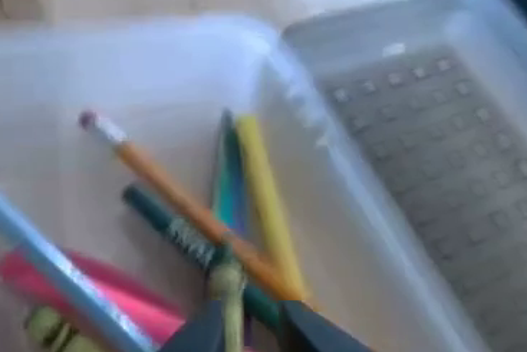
Q: in the gripper's frame, how should the end effector translate to align with the orange pencil?
Answer:
Left by 5.0 cm / up by 3.5 cm.
Along the gripper's pointing direction, how far is the fingertip plane from the orange pencil?
Answer:
7.7 cm.
